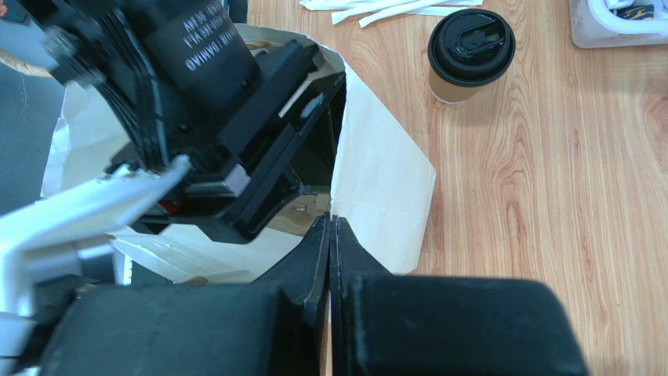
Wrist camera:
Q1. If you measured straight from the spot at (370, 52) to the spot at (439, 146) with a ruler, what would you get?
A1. I'd say 17 centimetres.

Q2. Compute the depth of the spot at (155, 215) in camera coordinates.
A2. Approximately 13 centimetres.

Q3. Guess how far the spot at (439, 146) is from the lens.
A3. Depth: 45 centimetres.

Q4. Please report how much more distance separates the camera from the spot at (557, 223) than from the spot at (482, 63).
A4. Approximately 7 centimetres.

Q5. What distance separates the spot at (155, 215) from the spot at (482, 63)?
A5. Estimated: 35 centimetres.

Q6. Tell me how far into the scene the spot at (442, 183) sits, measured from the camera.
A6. Looks like 44 centimetres.

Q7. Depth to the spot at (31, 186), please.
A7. Close to 51 centimetres.

